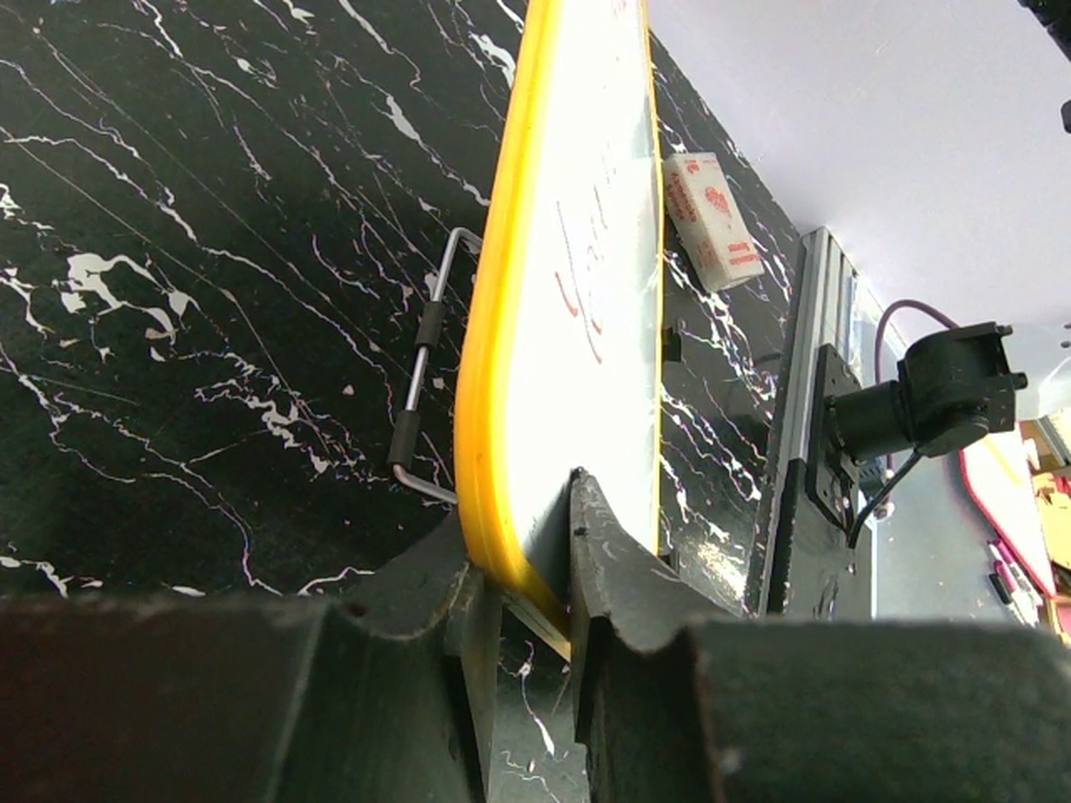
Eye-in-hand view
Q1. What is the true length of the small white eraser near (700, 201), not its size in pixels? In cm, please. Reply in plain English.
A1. End to end, the small white eraser near (700, 201) spans about 11.9 cm.

